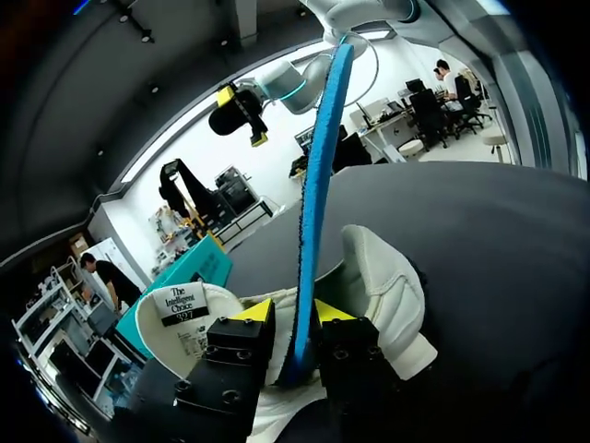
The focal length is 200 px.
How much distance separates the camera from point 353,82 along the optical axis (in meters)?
2.806

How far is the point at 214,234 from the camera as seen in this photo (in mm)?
2571

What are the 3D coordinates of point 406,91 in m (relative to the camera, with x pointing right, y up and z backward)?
(2.303, 2.749, -2.781)

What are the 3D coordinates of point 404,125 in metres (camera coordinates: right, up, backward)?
(2.015, 1.823, -2.790)

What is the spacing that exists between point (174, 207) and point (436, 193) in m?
2.497

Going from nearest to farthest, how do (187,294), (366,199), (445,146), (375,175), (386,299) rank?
(386,299)
(187,294)
(366,199)
(375,175)
(445,146)

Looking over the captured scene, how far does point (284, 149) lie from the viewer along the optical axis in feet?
9.614

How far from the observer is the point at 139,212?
283.8cm

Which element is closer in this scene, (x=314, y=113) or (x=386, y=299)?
(x=386, y=299)

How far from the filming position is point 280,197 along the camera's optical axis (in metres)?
3.080

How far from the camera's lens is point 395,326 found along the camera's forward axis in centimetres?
8.4

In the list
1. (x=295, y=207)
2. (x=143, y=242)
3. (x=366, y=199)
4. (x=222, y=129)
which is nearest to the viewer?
(x=222, y=129)

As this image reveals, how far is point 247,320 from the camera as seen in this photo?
0.278 feet

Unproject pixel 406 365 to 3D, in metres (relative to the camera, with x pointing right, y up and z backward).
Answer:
(0.082, -0.101, -0.096)

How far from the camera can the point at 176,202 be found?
6.822ft

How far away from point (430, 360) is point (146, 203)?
3.966m

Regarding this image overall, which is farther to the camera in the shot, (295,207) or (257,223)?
(257,223)

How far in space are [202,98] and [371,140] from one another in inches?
105.55

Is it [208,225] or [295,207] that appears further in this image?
[208,225]

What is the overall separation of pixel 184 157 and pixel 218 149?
62.9cm

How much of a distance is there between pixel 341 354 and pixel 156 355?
0.116 meters

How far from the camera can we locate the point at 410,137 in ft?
9.467

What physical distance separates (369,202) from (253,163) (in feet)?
9.101
